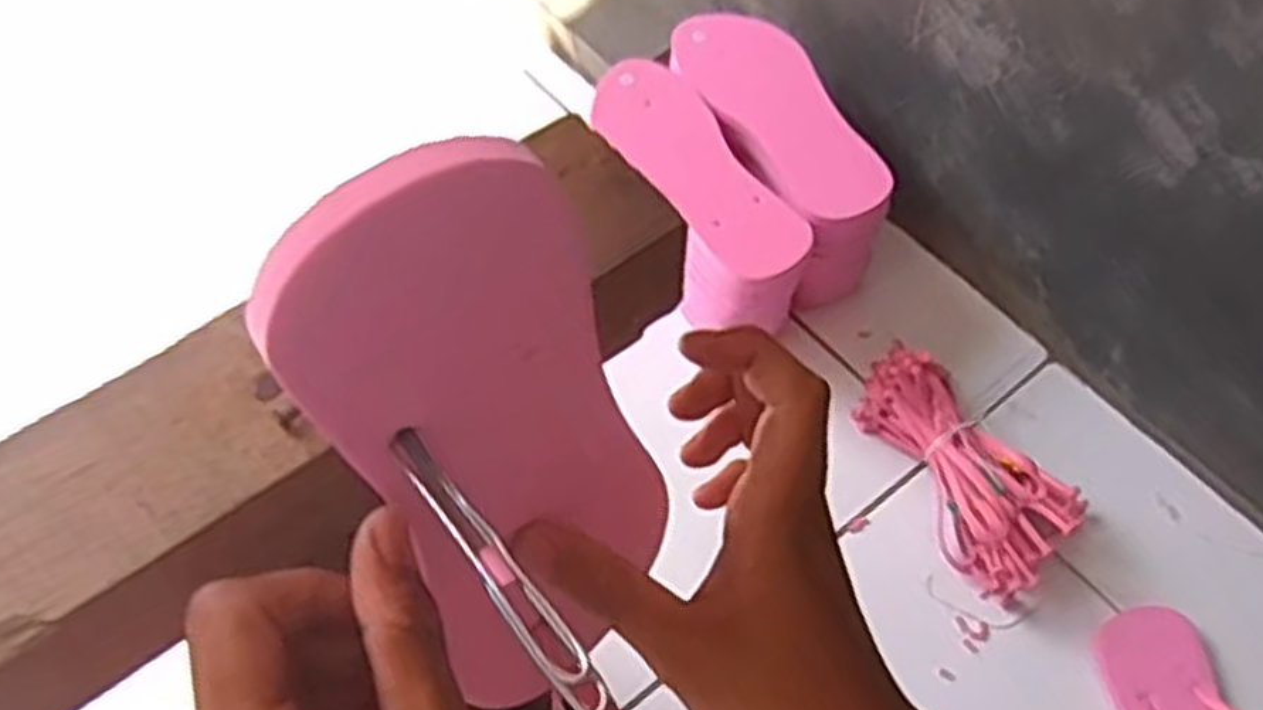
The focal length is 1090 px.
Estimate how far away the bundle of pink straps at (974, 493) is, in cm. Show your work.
Edge pixels: (864, 381), (1053, 555)
Physical span ≈ 20.8 cm
Span in the image = √((1053 − 864)² + (555 − 381)²) = 257 px
Distance = focal length × physical span / span in the image = 1090 × 20.8 / 257 = 88.2 cm
